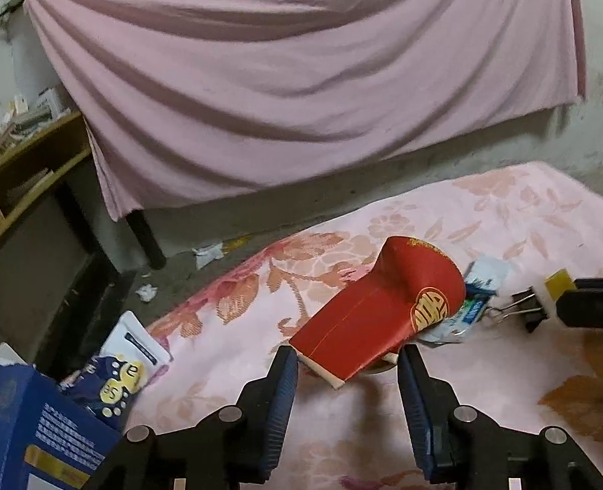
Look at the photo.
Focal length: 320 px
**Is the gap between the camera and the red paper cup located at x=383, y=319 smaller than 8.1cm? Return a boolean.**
False

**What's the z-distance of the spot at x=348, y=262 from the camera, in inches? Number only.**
7.4

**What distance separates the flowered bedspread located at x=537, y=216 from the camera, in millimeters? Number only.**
179

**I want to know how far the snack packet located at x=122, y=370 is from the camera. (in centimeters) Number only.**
14.1

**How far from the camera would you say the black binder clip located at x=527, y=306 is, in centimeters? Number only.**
12.6

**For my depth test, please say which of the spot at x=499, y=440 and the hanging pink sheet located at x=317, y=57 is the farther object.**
hanging pink sheet located at x=317, y=57

